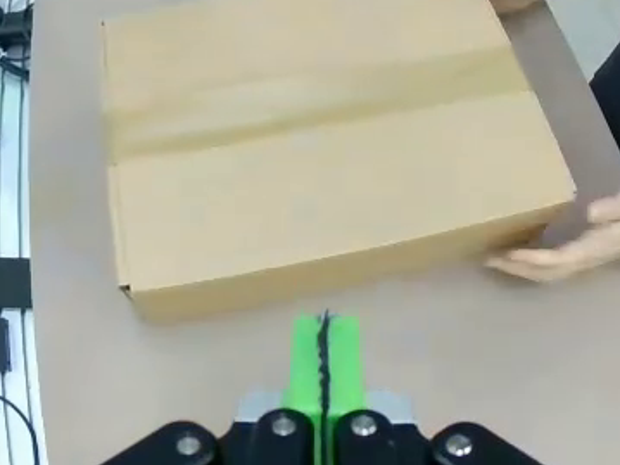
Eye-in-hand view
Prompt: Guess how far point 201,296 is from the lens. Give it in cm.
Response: 45.2

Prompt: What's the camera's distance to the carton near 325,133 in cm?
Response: 46.3

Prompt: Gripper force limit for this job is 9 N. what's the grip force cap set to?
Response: 9 N

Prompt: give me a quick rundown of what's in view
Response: A large closed box with tape across its top sits on a table, with a person's hand at its right side and a bit of another at the top edge. The gripper's green fingertips are closed together at the bottom of the frame. Some dark parts and cables show along the left edge.

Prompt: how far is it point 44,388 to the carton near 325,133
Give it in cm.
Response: 31.6

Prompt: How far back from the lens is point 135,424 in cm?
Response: 47.9

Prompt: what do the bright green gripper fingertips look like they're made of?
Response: Soft plastic or rubber, by the look

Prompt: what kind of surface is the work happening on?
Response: A plain greyish-brown tabletop

